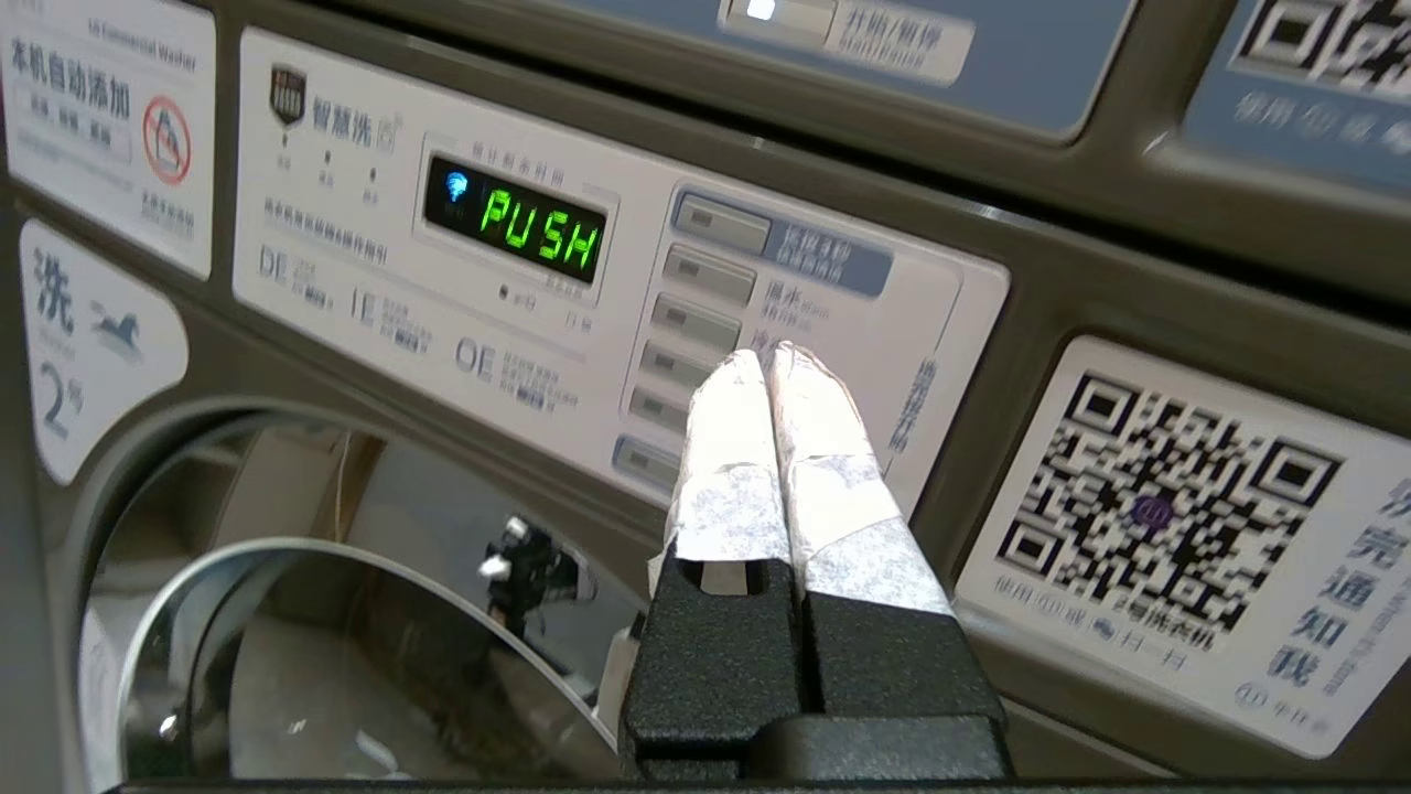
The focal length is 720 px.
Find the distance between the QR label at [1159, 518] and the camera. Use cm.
Roughly 19.2 cm.
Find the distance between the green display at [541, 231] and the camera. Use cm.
Roughly 23.2 cm.
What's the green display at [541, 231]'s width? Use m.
Roughly 0.022 m.
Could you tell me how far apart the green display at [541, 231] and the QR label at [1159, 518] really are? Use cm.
Roughly 20.1 cm.
